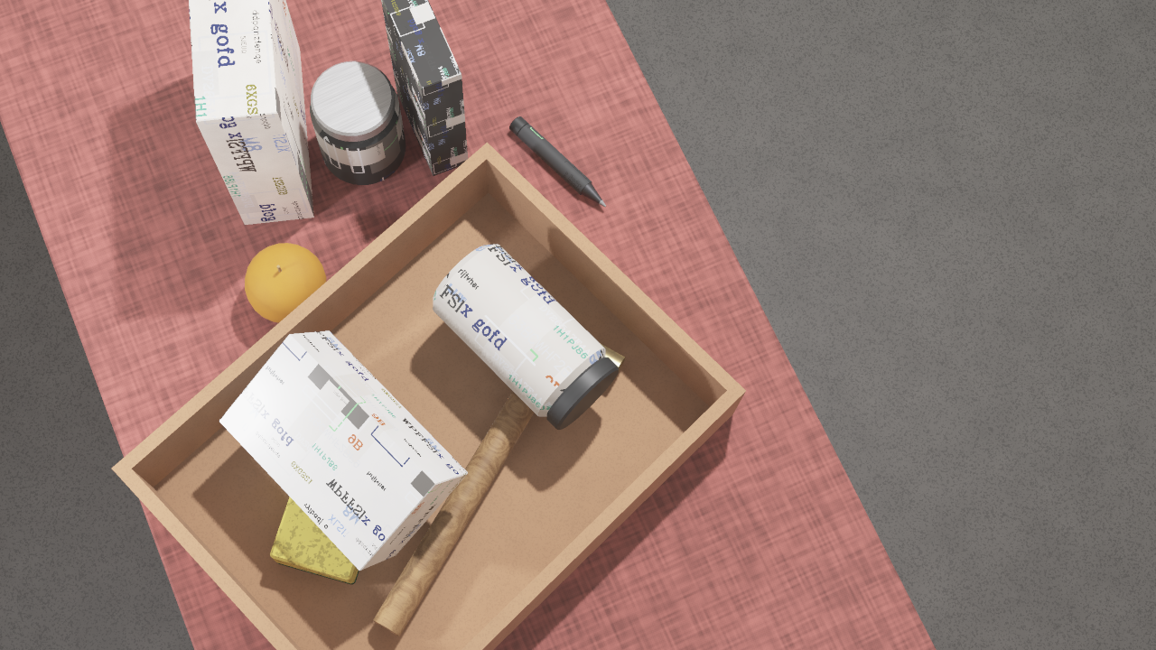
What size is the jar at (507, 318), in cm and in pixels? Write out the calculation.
True size ≈ 15.5 cm
Edge pixels: (455, 266), (593, 404)
Size in the image = √((593 − 455)² + (404 − 266)²) = 195 px
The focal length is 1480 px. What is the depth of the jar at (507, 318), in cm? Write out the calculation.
Distance from the camera = focal length × true size / size in the image = 1480 × 15.5 / 195 = 117.6 cm
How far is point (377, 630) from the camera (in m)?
1.188
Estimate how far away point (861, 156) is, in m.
2.001
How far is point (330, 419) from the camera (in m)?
1.124
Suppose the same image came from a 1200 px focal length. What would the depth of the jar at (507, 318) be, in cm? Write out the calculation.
Distance from the camera = focal length × true size / size in the image = 1200 × 15.5 / 195 = 95.4 cm
